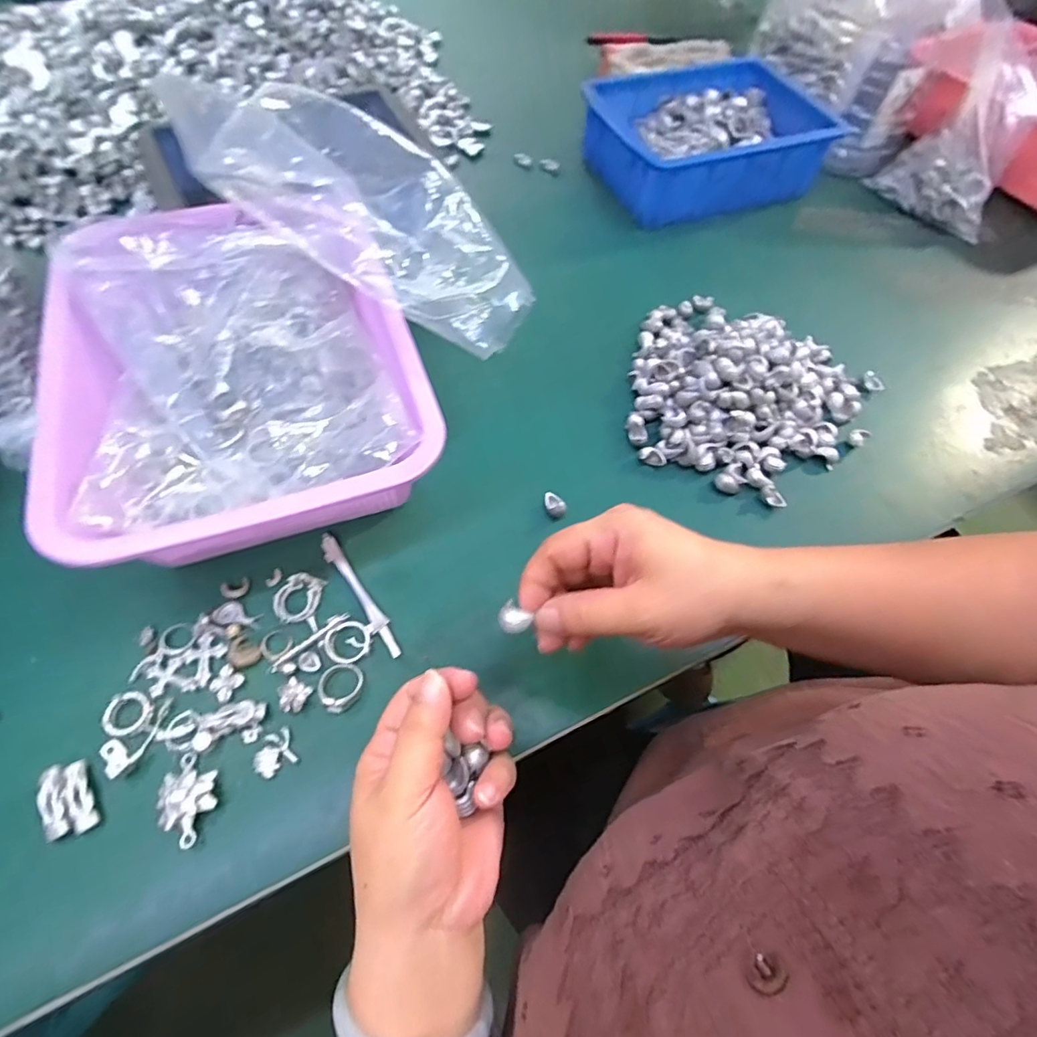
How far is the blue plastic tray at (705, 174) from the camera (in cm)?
60.2
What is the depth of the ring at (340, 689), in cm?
31.1
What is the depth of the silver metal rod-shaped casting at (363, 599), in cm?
34.3
